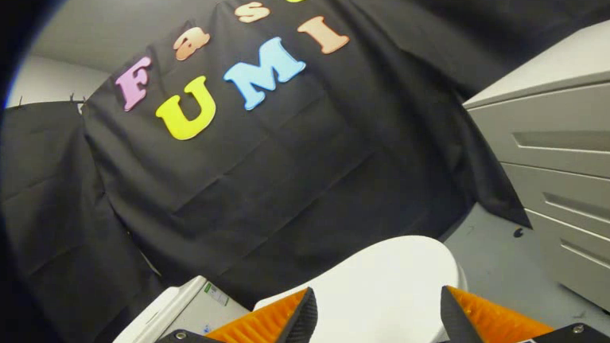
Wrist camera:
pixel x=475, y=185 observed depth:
98 cm
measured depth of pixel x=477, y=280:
59 cm
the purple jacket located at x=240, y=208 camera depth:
not in frame
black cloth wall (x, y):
x=278, y=173
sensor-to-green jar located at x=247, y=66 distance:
not in this picture
